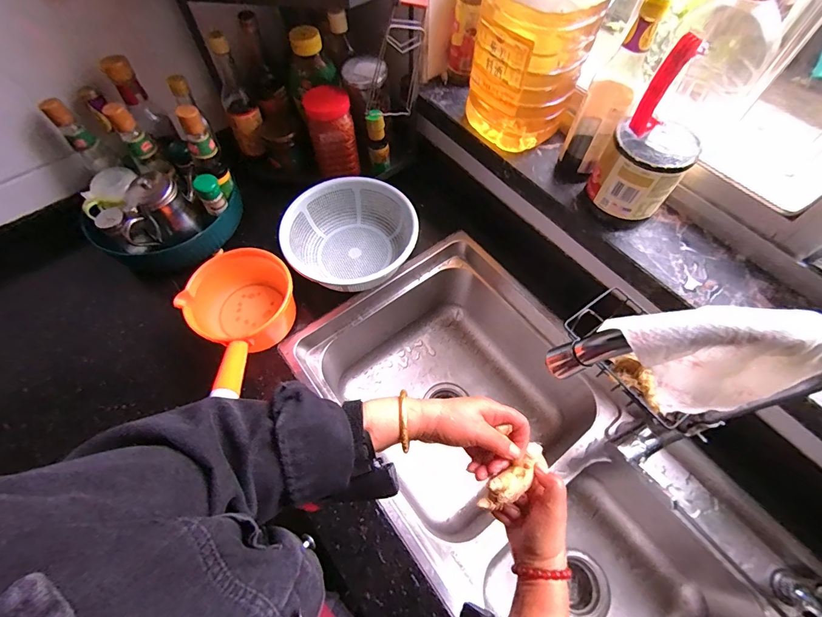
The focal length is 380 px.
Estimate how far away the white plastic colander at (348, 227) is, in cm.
72.0
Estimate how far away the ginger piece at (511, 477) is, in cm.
38.5
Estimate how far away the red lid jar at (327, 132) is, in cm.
75.3
